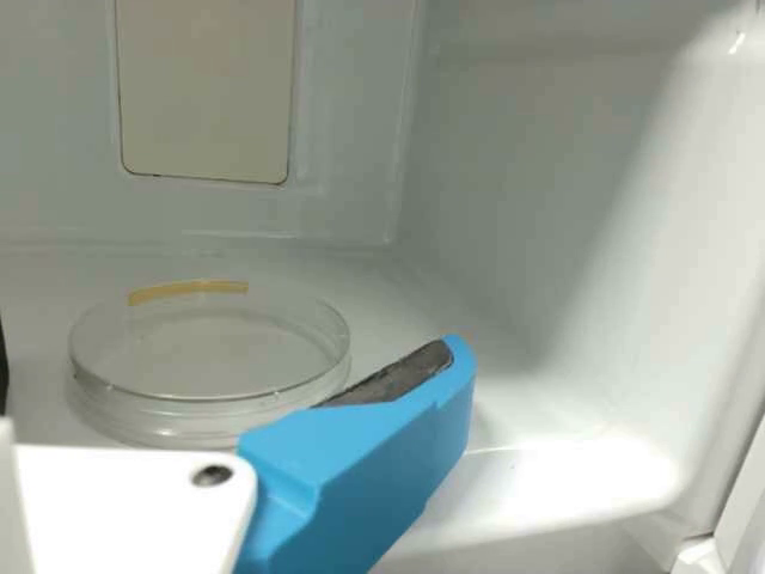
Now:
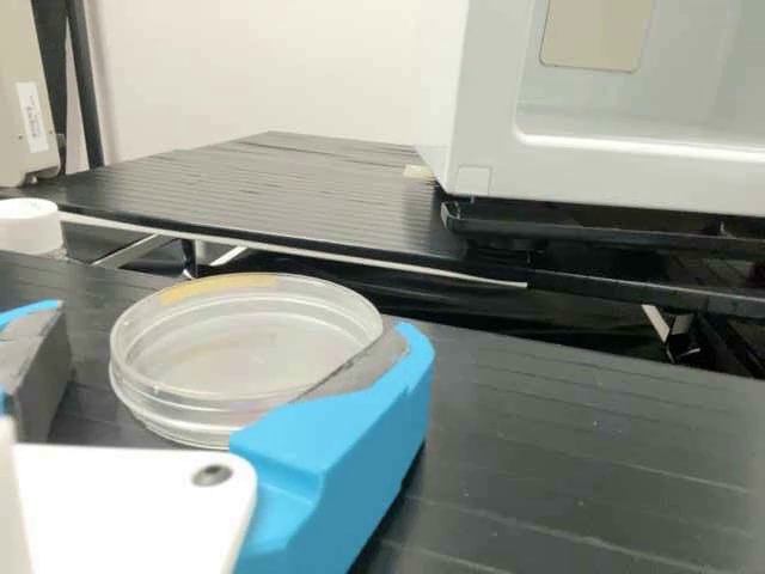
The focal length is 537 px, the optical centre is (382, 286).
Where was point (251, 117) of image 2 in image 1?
out of view
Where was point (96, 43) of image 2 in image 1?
out of view
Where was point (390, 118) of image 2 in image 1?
hidden
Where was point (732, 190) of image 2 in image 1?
out of view
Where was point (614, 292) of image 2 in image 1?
out of view
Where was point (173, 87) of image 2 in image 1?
out of view
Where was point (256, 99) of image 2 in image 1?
out of view
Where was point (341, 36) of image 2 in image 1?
out of view
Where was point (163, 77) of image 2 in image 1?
out of view
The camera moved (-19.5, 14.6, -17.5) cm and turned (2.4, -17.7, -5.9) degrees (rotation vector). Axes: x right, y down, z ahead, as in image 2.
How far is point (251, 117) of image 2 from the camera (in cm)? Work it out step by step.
Same point in image 1: out of view, so can't triangulate
Estimated depth ≈ 99.7 cm
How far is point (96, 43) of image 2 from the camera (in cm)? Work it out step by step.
Same point in image 1: out of view, so can't triangulate
Estimated depth ≈ 100.4 cm
